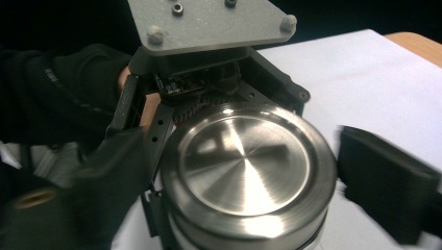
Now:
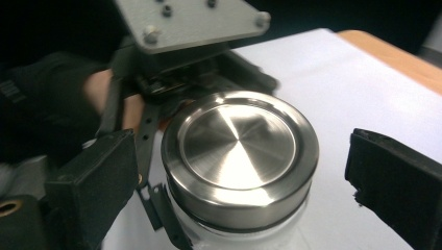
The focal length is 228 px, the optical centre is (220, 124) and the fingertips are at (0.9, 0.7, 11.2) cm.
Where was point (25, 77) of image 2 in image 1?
[65, 67]
